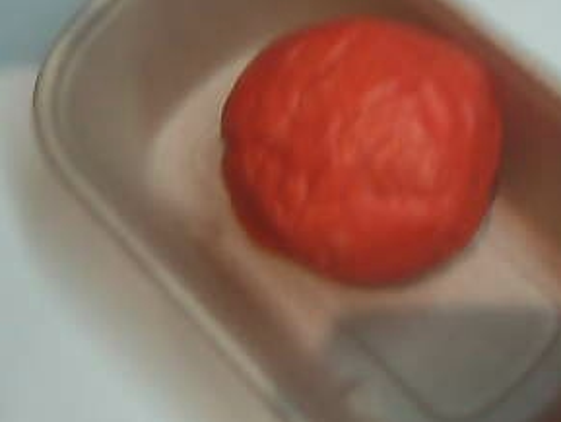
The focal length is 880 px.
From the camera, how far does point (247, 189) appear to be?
21.6 cm

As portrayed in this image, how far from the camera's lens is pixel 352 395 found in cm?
24.7

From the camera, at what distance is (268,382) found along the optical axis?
0.690 feet

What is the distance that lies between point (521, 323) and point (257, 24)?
0.415 feet

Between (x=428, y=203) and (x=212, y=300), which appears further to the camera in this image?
(x=212, y=300)

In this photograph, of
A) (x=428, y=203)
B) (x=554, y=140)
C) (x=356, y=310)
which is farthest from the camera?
(x=356, y=310)

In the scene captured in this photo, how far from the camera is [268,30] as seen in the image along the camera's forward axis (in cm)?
29.0

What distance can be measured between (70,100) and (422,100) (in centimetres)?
10.5

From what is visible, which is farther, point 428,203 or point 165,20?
point 165,20

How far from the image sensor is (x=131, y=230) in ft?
0.77

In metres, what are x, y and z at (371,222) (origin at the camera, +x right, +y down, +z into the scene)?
(0.021, 0.003, 0.204)

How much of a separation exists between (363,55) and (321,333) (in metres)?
0.09

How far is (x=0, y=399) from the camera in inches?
10.44

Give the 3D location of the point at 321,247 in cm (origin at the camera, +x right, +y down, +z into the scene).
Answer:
(1.0, 0.9, 21.0)

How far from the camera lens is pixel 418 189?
203mm

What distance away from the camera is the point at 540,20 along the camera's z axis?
289 millimetres

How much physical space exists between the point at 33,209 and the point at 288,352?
99mm

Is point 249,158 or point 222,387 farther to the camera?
point 222,387

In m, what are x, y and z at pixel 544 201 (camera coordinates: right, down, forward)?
(0.075, -0.003, 0.248)

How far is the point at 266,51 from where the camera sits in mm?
224

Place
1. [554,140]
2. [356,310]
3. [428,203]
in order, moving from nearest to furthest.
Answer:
[428,203] < [554,140] < [356,310]

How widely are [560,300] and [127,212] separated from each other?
12.5 cm

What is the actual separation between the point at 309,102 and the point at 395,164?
2.5 cm
